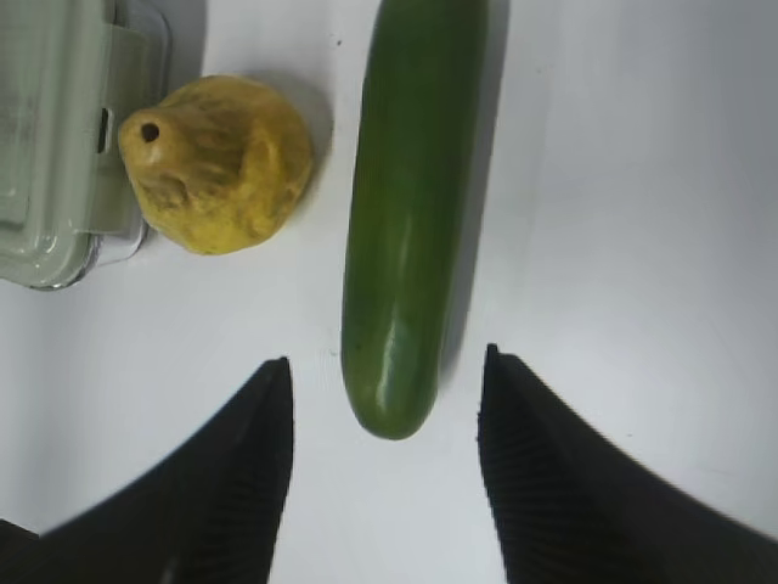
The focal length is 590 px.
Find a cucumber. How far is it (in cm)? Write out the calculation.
Pixel: (407, 207)
Edges: (351, 209), (461, 222)
Span in pixels = √((461 - 351)² + (222 - 209)²) = 111 px
Actual span ≈ 4.0 cm
Depth = focal length × actual span / span in pixels = 590 × 4.0 / 111 = 21.3 cm
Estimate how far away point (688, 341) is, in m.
0.207
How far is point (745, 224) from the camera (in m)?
0.198
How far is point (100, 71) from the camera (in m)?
0.237
